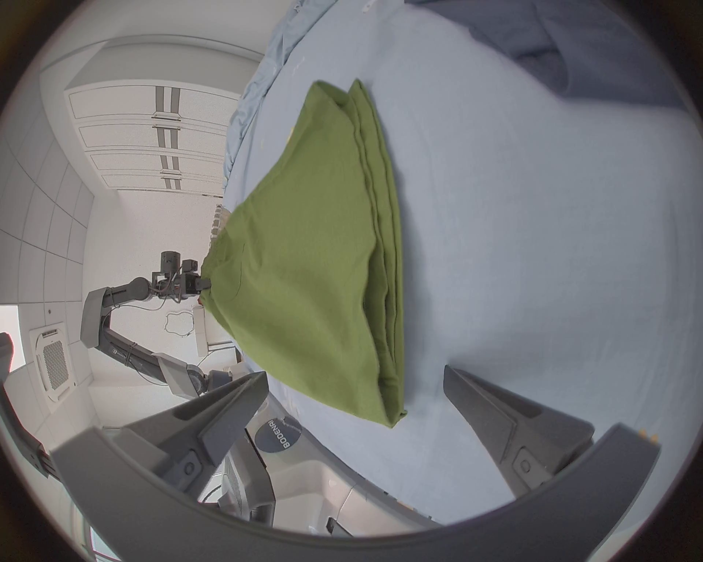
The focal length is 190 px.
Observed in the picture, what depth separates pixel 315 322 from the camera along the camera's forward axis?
0.484 feet

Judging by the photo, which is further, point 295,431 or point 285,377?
point 295,431

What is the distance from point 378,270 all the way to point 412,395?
0.08m

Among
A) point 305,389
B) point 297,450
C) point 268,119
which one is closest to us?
point 305,389

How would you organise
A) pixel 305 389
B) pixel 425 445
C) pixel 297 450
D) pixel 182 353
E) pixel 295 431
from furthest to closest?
pixel 182 353
pixel 295 431
pixel 297 450
pixel 305 389
pixel 425 445

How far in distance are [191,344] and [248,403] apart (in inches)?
164.13

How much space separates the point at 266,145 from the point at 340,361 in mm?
451

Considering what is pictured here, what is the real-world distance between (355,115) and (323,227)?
100 mm

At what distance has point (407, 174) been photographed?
0.336ft

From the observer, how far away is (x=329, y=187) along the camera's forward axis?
14.4 cm

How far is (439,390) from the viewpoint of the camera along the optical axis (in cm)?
8.9

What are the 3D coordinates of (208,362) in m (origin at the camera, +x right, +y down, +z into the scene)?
(-2.729, 1.548, 2.942)

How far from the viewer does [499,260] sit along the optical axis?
69 mm

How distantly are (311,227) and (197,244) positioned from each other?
3.21 meters

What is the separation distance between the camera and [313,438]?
22.2 centimetres

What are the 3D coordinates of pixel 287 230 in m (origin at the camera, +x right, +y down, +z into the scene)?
(-0.069, -0.056, 0.197)

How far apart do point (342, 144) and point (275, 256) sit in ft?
0.46

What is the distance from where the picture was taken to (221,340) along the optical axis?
10.337 ft

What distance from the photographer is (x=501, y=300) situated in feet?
0.23

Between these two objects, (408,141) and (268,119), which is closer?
(408,141)

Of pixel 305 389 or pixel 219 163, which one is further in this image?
pixel 219 163

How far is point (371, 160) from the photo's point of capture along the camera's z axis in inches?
4.64

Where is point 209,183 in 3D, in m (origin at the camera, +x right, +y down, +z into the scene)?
(-1.643, -1.151, 1.748)
